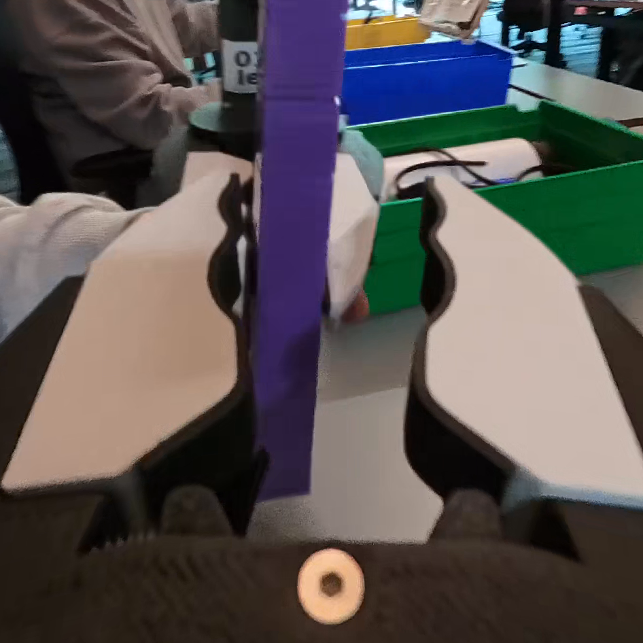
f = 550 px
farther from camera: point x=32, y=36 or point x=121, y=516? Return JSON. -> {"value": "point x=32, y=36"}
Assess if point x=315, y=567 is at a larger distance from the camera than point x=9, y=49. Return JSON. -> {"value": false}
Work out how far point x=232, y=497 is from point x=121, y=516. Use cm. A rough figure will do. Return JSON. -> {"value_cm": 12}
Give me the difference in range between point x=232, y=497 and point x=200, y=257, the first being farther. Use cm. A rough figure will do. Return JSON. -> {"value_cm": 9}
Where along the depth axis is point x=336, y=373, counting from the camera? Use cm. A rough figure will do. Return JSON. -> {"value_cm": 40}
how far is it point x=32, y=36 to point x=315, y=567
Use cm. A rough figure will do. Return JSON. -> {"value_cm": 110}
